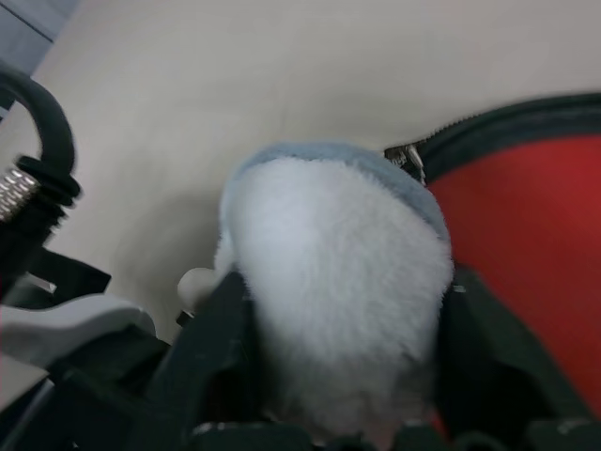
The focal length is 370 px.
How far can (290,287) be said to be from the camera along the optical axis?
0.217 ft

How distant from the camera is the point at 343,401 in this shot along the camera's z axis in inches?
2.55

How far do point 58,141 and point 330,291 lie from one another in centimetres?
7.7

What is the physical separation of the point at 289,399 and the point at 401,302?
0.087ft

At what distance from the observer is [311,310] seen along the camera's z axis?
0.064m

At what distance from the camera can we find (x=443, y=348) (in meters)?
0.069

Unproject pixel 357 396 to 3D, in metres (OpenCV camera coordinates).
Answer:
(0.011, 0.030, 0.065)

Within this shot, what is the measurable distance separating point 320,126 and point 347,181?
0.115m

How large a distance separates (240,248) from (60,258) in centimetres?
8.1

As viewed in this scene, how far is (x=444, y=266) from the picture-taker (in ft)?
0.234

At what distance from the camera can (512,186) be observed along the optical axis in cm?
12.3

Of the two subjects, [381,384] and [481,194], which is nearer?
[381,384]

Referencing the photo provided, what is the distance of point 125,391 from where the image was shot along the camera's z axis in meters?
0.075

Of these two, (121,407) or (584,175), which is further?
(584,175)

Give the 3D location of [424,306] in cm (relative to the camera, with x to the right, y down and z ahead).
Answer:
(2.3, 1.5, 6.7)

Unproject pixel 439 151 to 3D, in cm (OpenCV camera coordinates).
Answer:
(5.5, -2.8, 14.0)

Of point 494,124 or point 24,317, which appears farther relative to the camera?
point 494,124

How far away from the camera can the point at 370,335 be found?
63 millimetres

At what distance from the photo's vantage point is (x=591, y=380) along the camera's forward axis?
0.094 meters

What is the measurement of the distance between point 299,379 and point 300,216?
29 millimetres
